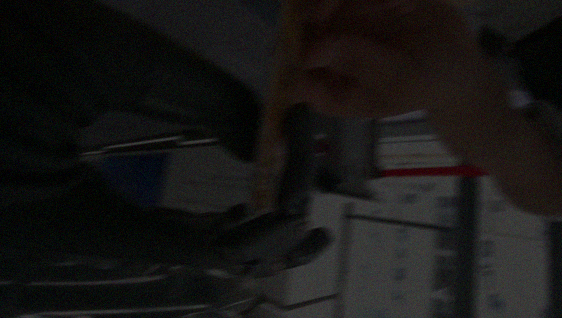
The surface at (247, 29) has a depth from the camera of 1.89 meters.
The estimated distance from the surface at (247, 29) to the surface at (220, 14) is 0.20 meters.
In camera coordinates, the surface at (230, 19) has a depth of 1.80 meters.
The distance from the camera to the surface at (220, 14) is 1.76 meters.
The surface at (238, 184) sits 3.80 meters from the camera.
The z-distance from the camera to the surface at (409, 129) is 3.33 meters.
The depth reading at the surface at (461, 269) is 2.62 meters.
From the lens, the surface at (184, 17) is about 1.85 meters away.
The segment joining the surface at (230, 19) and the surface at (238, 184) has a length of 2.35 meters.
